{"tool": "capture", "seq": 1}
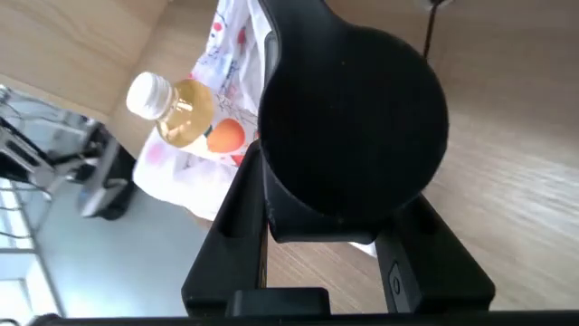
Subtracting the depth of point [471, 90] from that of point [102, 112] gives 390 mm.
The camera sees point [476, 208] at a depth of 252 mm.
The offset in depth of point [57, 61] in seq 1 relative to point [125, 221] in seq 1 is -1145 mm.
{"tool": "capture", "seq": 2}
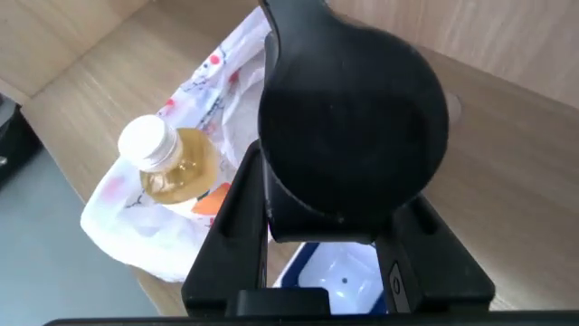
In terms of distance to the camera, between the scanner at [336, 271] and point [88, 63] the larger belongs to point [88, 63].
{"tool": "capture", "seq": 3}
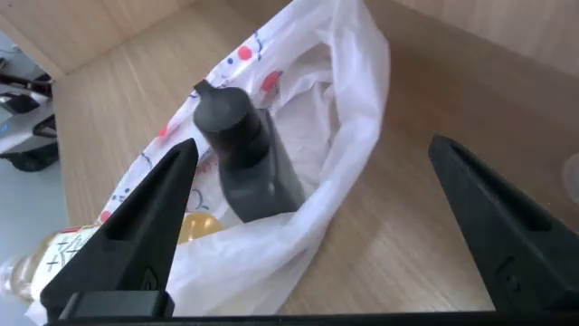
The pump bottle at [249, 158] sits 175 mm from the camera.
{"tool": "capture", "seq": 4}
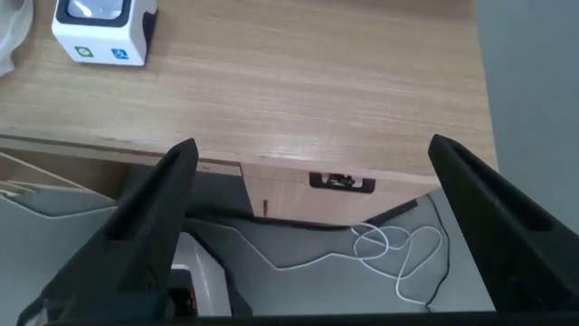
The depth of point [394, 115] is 425 mm.
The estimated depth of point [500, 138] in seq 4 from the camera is 1302 mm.
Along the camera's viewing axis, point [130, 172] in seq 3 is 274 mm out.
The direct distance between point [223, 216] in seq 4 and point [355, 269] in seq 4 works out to 515 mm.
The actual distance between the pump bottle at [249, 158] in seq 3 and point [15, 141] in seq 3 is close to 1595 mm.
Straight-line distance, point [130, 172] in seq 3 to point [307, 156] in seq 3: 164 mm.
